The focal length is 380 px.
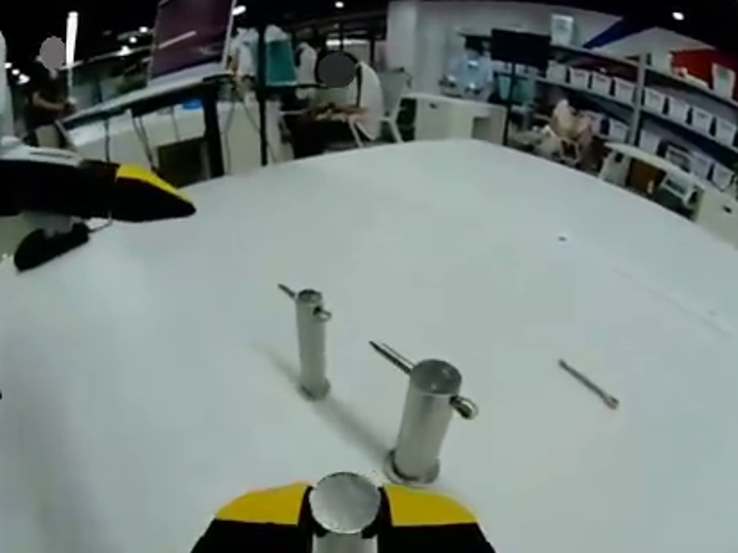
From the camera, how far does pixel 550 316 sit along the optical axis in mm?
285

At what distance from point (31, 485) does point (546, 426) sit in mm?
291

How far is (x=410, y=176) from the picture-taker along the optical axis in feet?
2.021

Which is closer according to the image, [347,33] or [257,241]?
[257,241]

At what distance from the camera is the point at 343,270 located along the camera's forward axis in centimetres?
32.6

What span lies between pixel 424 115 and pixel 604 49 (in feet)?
10.408

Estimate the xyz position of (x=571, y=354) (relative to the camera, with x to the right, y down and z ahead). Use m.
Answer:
(0.148, 0.052, 0.245)

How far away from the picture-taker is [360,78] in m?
2.166

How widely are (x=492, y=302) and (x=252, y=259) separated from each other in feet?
0.701

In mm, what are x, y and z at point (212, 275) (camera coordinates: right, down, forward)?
(-134, -3, 310)

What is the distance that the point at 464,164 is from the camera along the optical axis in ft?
2.444

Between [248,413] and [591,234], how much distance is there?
0.492 metres

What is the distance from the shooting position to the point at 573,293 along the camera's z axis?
12.58 inches

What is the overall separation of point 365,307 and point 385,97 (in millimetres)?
2482

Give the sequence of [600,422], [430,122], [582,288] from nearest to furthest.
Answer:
[600,422] < [582,288] < [430,122]

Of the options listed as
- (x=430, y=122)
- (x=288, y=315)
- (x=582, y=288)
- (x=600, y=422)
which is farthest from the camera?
(x=430, y=122)

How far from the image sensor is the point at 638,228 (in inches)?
21.22

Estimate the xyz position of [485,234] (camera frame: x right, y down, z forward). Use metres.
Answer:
(0.133, -0.050, 0.419)

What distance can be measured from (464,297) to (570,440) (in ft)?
0.482

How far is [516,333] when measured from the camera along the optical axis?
0.864 ft

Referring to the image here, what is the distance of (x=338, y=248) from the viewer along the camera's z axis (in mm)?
363

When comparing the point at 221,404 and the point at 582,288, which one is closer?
the point at 221,404

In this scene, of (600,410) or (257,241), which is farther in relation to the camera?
(257,241)
